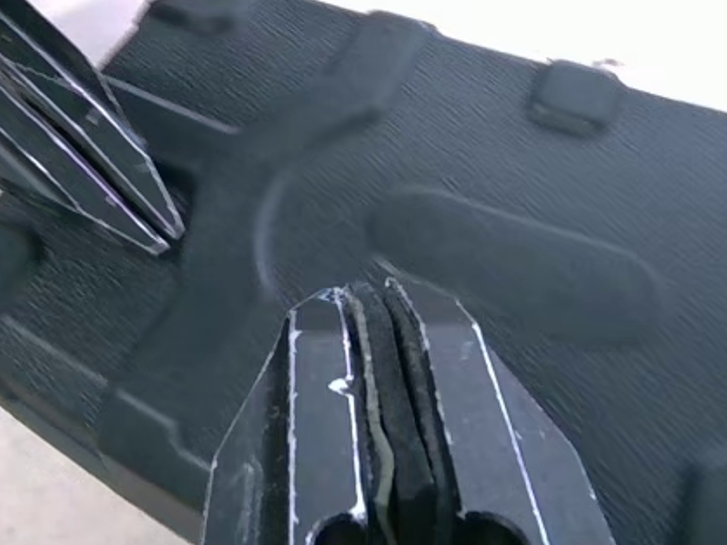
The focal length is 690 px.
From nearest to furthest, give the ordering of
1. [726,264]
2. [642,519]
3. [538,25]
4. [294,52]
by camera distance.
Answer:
[642,519] → [726,264] → [294,52] → [538,25]

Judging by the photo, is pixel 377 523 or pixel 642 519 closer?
pixel 377 523

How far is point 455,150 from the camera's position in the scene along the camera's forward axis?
5.52 inches

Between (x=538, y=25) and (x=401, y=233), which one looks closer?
(x=401, y=233)

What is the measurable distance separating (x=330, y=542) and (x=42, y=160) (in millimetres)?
96

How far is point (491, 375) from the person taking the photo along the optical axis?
0.072 m

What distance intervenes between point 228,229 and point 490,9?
0.168m

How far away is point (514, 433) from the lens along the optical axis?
0.218 ft

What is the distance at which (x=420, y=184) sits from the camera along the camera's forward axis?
5.34 inches

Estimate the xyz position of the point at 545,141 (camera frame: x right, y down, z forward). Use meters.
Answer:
(0.036, -0.026, 0.141)

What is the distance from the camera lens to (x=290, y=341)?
75mm

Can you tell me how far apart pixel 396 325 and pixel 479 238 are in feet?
0.171

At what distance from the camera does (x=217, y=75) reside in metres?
0.155

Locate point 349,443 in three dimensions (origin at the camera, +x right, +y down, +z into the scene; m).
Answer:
(-0.001, 0.016, 0.064)

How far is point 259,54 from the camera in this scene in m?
0.159

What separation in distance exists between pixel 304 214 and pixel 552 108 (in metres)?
0.057

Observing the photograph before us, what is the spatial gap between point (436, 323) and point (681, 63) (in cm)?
19.6

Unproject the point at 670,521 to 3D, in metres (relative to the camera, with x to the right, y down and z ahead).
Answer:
(0.043, 0.035, 0.103)

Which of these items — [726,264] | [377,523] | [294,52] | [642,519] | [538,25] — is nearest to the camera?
[377,523]

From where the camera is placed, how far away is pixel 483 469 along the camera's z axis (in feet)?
0.204

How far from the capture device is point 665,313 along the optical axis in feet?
0.394

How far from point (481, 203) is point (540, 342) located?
3.0cm

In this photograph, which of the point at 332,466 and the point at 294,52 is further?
the point at 294,52
